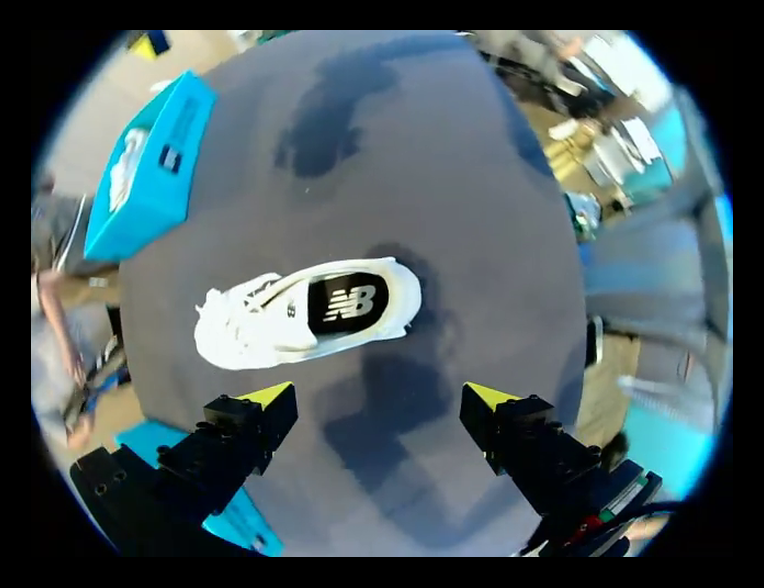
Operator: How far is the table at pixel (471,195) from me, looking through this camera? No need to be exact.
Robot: Around 11 inches.
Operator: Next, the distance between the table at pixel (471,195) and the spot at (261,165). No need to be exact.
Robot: Around 12 inches.
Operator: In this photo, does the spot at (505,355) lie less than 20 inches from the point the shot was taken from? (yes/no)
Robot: Yes.
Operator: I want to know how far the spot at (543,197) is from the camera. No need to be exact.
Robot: Around 11 inches.
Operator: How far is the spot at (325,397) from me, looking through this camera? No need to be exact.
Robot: Around 11 inches.
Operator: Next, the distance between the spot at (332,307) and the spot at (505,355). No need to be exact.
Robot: Around 9 inches.
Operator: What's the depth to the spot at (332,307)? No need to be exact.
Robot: Around 9 inches.
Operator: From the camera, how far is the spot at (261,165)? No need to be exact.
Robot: Around 11 inches.
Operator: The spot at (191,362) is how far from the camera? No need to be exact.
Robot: Around 11 inches.
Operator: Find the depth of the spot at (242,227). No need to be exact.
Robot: Around 11 inches.
